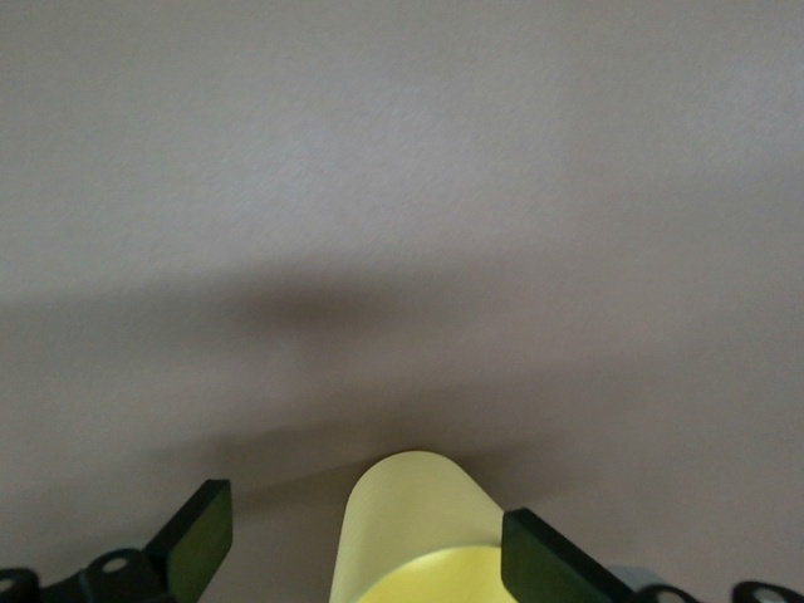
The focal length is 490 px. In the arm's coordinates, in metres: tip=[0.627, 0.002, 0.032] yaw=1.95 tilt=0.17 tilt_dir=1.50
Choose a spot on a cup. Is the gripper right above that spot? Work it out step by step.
Cup: at (415, 528)
Where the gripper would land: (375, 491)
Offset right in the picture ≈ 0.009 m
Offset up in the picture ≈ 0.002 m
Picture right, in the arm's axes = (cos(yaw), sin(yaw)) = (cos(1.95), sin(1.95)) = (-0.370, 0.929)
Picture up, in the arm's axes = (-sin(yaw), cos(yaw)) = (-0.929, -0.370)
Move = offset right × picture right + offset up × picture up = 0.009 × (-0.370, 0.929) + 0.002 × (-0.929, -0.370) = (-0.005, 0.008) m
New position = tip + move = (0.627, 0.002) + (-0.005, 0.008) = (0.622, 0.010) m
Distance to move = √((-0.005)² + 0.008²) = 0.009 m
Lined up (within 0.02 m)? 0.009 < 0.02, so yes
